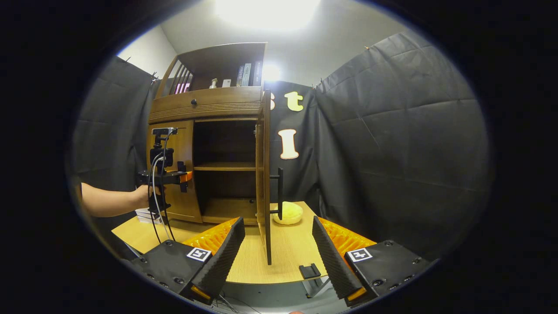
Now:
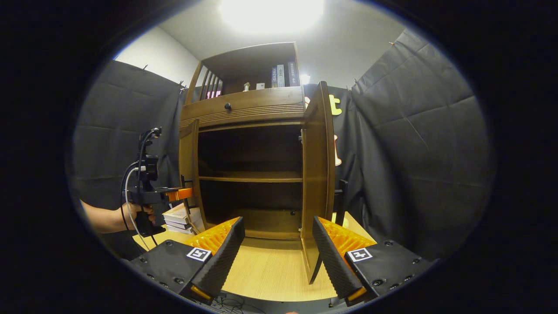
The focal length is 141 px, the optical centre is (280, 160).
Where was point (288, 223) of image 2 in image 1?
[248, 210]
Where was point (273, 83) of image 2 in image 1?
[238, 80]
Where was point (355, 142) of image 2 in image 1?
[313, 137]
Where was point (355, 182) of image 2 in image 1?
[311, 174]
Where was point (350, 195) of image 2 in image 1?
[307, 186]
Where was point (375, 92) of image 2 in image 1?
[336, 92]
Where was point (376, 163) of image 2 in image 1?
[331, 157]
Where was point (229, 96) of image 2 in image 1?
[196, 92]
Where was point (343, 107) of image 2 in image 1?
[305, 103]
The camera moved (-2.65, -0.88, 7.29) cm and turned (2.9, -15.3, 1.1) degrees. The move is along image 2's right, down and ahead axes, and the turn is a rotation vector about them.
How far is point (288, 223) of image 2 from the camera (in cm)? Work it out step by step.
Same point in image 1: (248, 210)
Lens distortion: too large to triangulate
Estimated depth ≈ 65.3 cm
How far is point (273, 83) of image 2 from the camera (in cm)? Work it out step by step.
Same point in image 1: (238, 80)
Lens distortion: too large to triangulate
Estimated depth ≈ 64.9 cm
